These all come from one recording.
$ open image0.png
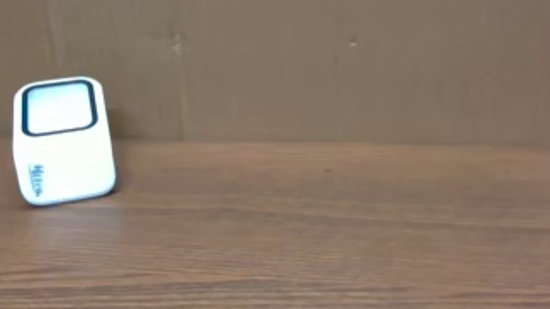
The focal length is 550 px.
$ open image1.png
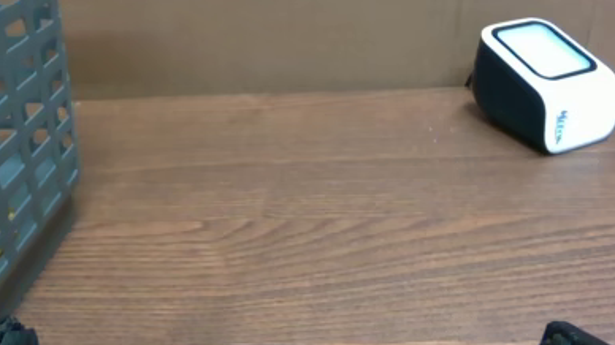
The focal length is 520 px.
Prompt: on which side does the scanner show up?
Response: Right.

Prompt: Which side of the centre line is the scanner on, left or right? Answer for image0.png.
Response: Left.

